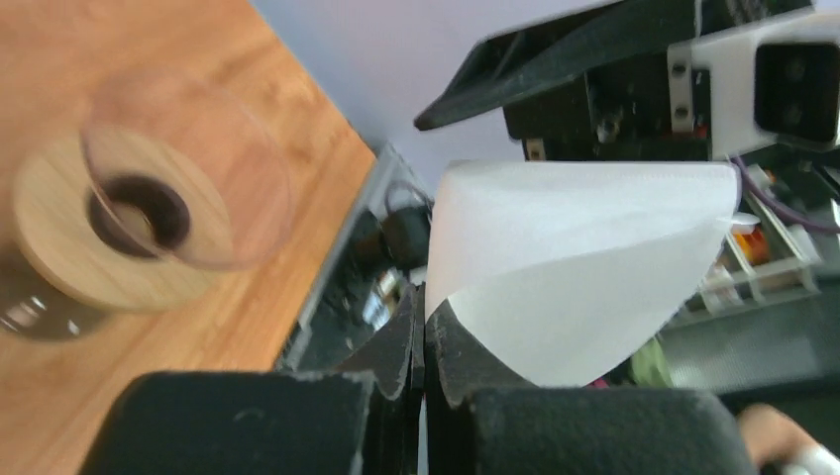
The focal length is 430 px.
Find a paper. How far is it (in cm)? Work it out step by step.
Position in the image: (576, 244)
Endpoints: (428, 272), (703, 275)
Span in pixels = √((703 − 428)² + (275 − 272)²) = 275 px
Actual span ≈ 8.7 cm
Depth = focal length × actual span ÷ span in pixels = 430 × 8.7 ÷ 275 = 13.6 cm
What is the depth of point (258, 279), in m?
0.489
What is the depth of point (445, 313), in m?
0.112
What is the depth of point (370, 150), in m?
0.796
